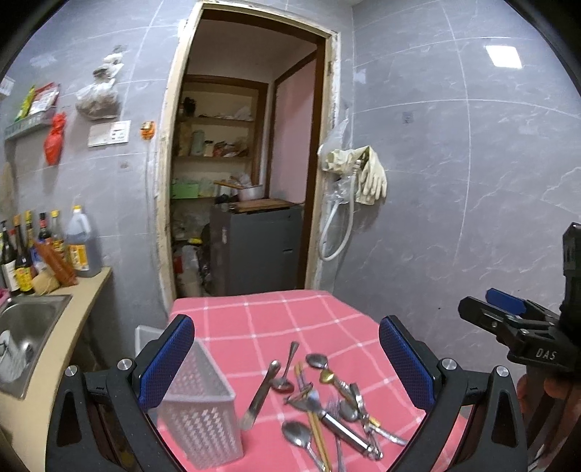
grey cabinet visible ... Yes
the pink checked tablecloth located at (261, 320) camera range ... 51.3 centimeters
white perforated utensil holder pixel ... (198, 406)
